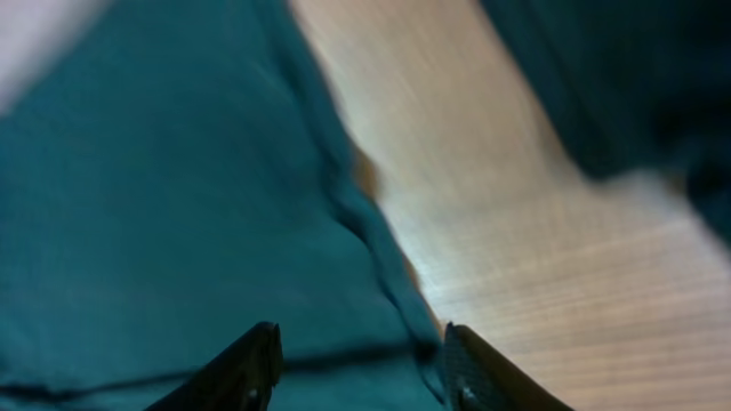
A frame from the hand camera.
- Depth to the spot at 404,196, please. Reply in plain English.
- Looks like 16.5 cm.
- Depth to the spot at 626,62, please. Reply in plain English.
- Looks like 11.6 cm.
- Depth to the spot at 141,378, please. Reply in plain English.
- Looks like 30.9 cm.
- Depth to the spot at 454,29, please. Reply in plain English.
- Looks like 13.2 cm.
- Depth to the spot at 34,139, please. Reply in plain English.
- Looks like 22.8 cm.
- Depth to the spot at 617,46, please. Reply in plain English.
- Looks like 11.5 cm.
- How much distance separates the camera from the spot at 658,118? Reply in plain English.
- 12.0 cm.
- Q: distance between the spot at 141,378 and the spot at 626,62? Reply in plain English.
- Roughly 38.3 cm in a straight line.
